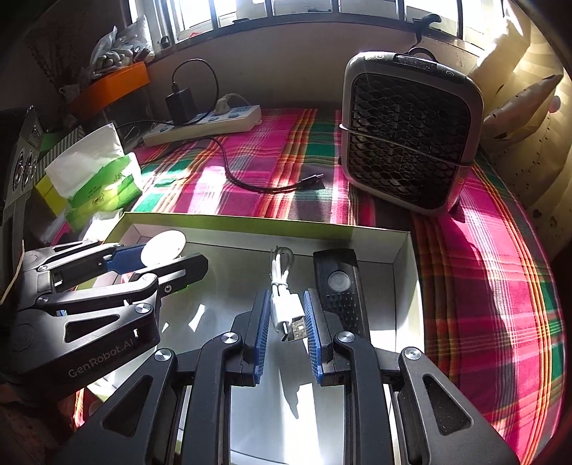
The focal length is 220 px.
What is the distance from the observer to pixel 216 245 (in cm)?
17.4

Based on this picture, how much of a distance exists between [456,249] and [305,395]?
6.53 inches

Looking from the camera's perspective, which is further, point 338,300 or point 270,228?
point 270,228

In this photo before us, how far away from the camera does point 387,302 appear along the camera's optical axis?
129mm

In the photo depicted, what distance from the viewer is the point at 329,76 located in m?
0.362

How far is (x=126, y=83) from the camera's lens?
1.108ft

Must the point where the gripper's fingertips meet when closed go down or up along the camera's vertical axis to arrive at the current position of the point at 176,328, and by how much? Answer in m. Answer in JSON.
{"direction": "down", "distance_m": 0.026}

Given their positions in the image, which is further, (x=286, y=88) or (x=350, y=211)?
(x=286, y=88)

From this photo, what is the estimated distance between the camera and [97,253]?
0.356ft

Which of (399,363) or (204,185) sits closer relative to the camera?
(399,363)

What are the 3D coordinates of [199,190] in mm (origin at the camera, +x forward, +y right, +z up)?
(230, -94, 55)

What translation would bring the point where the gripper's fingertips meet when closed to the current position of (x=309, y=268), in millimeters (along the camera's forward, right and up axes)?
(24, 17, 17)

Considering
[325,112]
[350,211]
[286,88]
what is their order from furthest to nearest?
1. [286,88]
2. [325,112]
3. [350,211]

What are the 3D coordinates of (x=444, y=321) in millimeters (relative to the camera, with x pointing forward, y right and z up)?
(115, 112, -57)

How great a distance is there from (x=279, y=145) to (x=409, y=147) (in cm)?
18.8

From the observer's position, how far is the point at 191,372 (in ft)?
0.210

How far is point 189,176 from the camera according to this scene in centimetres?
26.0

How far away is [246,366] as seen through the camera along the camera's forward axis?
0.227ft

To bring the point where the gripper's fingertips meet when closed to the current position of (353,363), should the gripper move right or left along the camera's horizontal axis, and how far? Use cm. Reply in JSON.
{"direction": "right", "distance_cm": 2.3}

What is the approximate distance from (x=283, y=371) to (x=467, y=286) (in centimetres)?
15.1

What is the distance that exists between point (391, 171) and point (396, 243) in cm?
6.6

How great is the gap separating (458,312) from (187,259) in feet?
0.626

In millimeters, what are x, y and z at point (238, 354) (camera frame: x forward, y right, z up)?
(74, -17, -43)

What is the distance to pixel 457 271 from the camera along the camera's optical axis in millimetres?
136

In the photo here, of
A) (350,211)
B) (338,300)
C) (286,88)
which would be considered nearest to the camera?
(338,300)

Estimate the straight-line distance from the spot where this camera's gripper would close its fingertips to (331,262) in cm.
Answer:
3.6

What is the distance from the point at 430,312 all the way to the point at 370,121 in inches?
5.80
